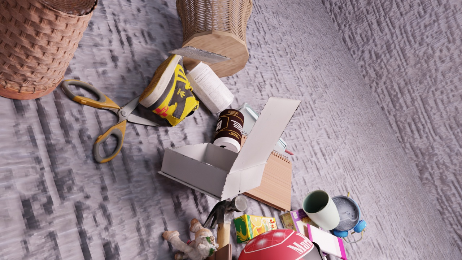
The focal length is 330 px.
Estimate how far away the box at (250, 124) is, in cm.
100.5
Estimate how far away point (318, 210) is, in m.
0.94
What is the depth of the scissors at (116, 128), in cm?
68.0
